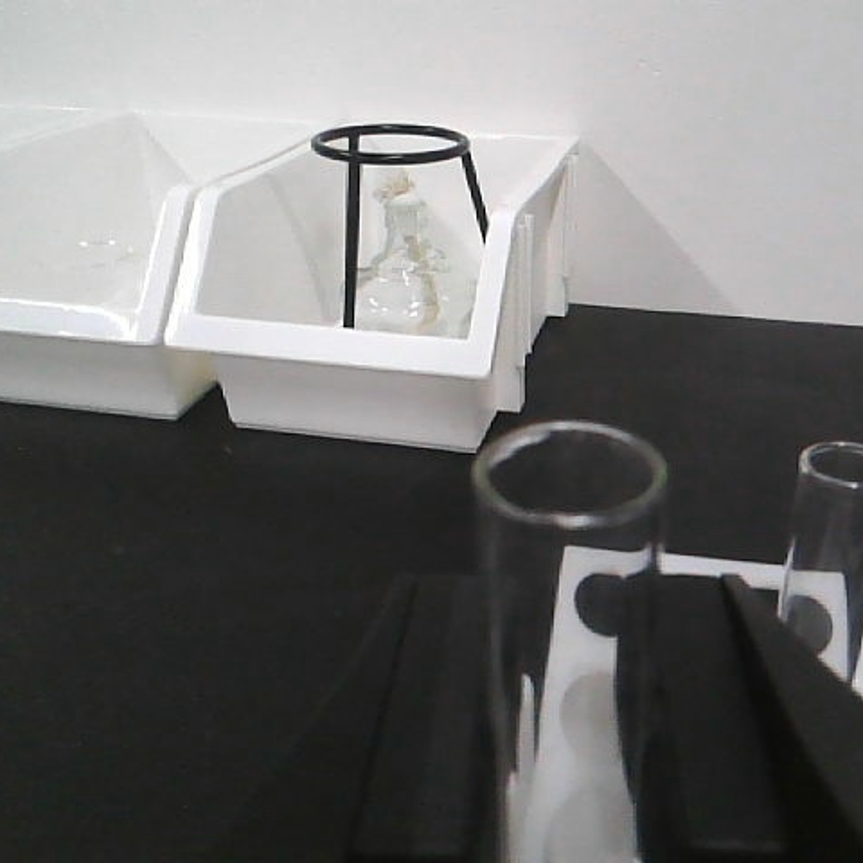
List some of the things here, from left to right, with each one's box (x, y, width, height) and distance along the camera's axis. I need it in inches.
1. white plastic bin: [165, 135, 412, 316]; 18.6 in
2. black metal ring stand: [311, 124, 176, 205]; 19.6 in
3. clear glass bottle: [354, 169, 121, 169]; 19.6 in
4. clear glass tube: [473, 421, 194, 438]; 3.7 in

